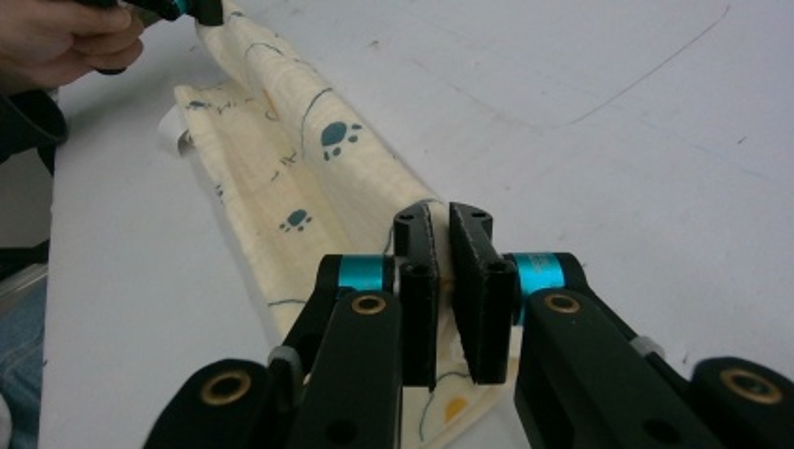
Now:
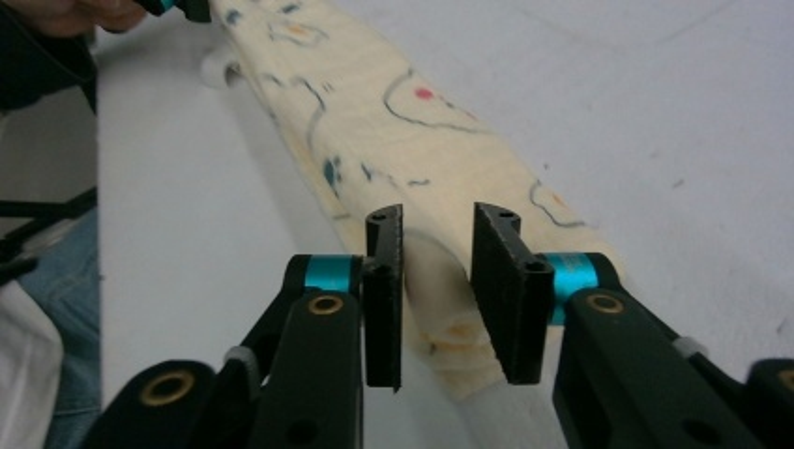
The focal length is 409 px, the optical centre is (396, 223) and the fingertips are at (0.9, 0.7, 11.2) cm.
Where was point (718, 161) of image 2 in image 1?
[616, 245]
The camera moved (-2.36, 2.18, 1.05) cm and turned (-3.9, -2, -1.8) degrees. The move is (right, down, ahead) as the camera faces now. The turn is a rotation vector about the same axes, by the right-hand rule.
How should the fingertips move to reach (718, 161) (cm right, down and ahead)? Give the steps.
Same point in image 1: (616, 245)
Lens distortion: small
Without the rotation = (616, 245) rotated by (3.9, 2, 1.8) degrees = (634, 225)
Parallax in x = 634 - 718 = -84 px
Pixels from centre = 634 - 396 = 238 px
Depth = (focal length * move right - pixels from centre * move ahead) / parallax = (409 * (-2.36) - 238 * 1.05) / (-84) = (-965.24 - 249.9) / (-84) = -1215.14 / (-84) = 14.5 cm
Right of the camera = (x - centre x) * depth / focal length = (718 - 396) * 14.5 / 409 = 11.4 cm
Down from the camera = (y - centre y) * depth / focal length = (161 - 223) * 14.5 / 409 = -2.2 cm
From the fingertips = (right, down, depth) - fingertips = (11.4, -2.2, 14.5) - (0.9, 0.7, 11.2) = (10.5, -2.9, 3.3) cm
Between the fingers? no
